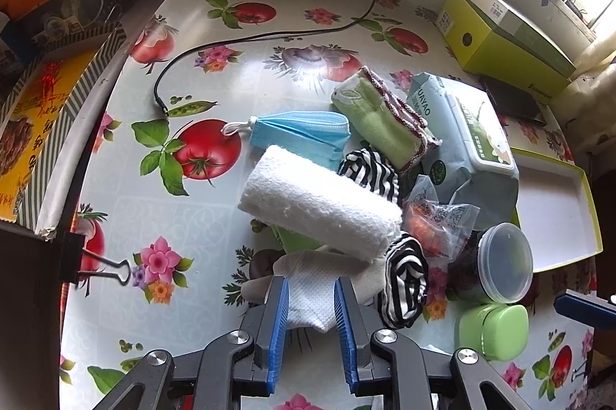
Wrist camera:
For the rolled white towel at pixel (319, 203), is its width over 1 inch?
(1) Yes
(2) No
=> 1
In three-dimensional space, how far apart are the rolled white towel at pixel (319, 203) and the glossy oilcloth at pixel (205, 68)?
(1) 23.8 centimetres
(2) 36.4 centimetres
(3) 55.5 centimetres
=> 1
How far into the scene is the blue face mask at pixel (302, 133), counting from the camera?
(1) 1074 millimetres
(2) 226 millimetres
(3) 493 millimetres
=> 2
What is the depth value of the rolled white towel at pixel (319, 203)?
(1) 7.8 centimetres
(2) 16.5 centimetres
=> 2
